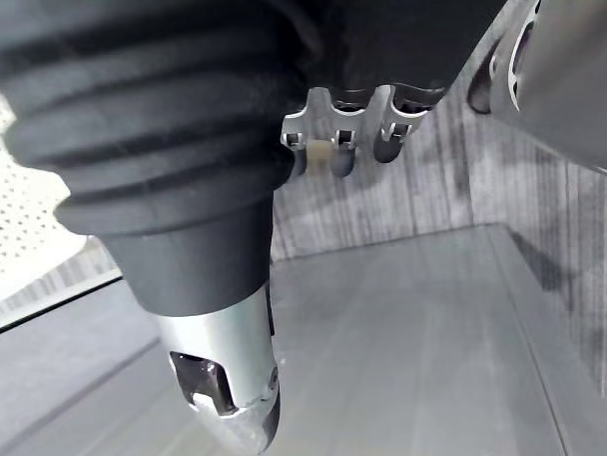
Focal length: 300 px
> Distance, the point at <89, 407> to the point at <514, 231>, in inches?
26.9 inches
> In three-dimensional space, how far apart are the point at <15, 214> and the point at <569, 270>, in inches?
32.1 inches
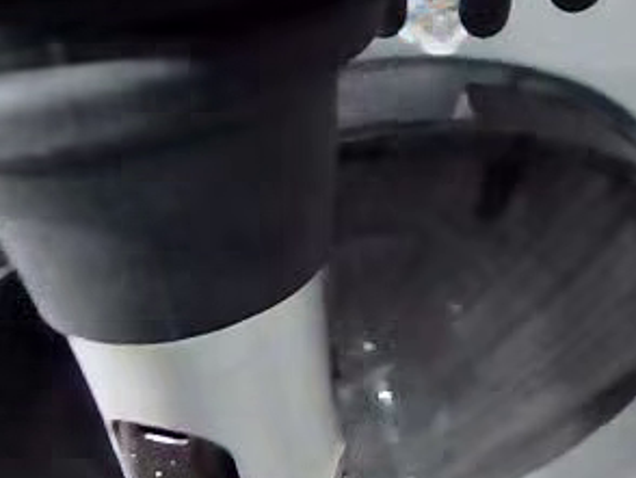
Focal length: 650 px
> Distance, the point at <364, 72> to the point at <444, 470>, in inches?
13.7 inches
> In three-dimensional space, how far apart are the point at <451, 74> and the point at <364, 59>, in inches?
1.4 inches
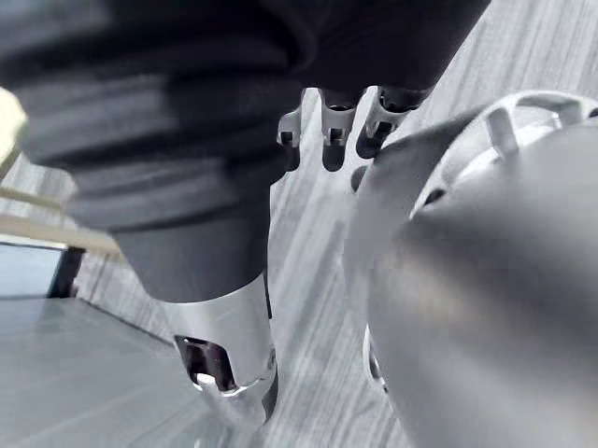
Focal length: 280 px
> Distance, the point at <547, 182> to the point at <372, 235>, in inches?
2.1 inches
> In three-dimensional space, how far apart are the point at <436, 283> and the point at <562, 195>, in inches?
1.4 inches
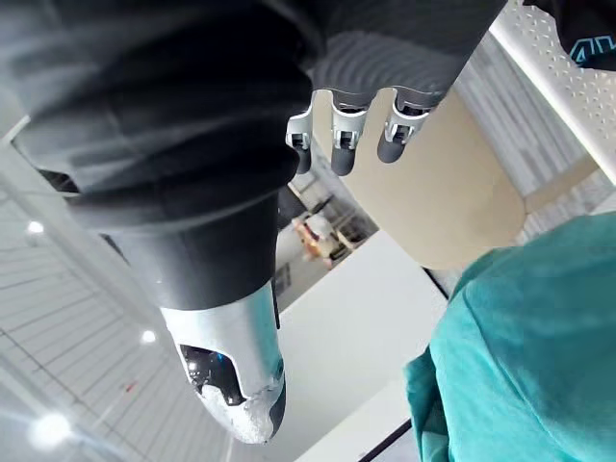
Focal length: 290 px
> Distance, the point at <238, 338> to the point at <355, 441>, in inches?
18.5 inches
> In three-dimensional space, how far apart are the point at <356, 105> and the point at <385, 27>, in inches?
2.7 inches
